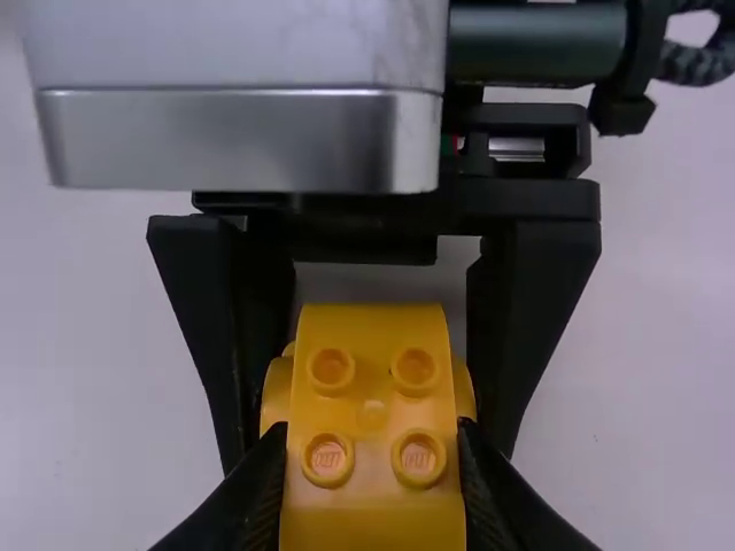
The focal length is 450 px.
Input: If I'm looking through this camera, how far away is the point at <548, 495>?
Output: about 5.1 inches
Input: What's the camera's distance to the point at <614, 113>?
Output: about 3.1 inches
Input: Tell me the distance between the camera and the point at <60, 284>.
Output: about 6.6 inches
